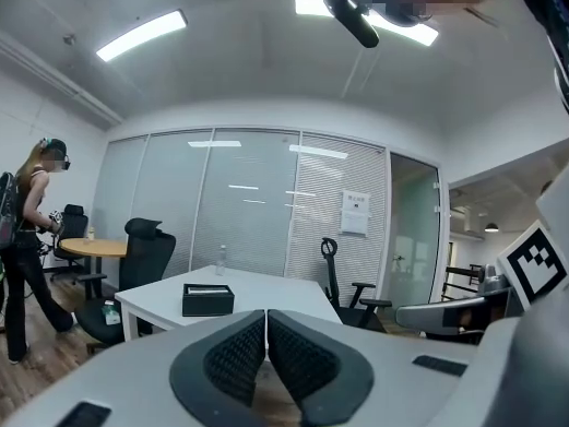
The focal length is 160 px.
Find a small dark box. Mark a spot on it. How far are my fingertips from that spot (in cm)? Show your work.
Where the fingertips would meet: at (275, 307), depth ≈ 11.0 cm
Small dark box: at (209, 301), depth ≈ 59.6 cm
Forward = object depth − fingertip depth = 59.6 − 11.0 = 48.6 cm
Right of the fingertips ≈ -22.2 cm
Down from the fingertips ≈ 22.0 cm
Distance = √(forward² + right² + down²) = √(48.6² + (-22.2)² + 22.0²) = 57.8 cm
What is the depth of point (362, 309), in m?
1.456
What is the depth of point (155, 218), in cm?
188.4
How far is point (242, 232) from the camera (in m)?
1.771
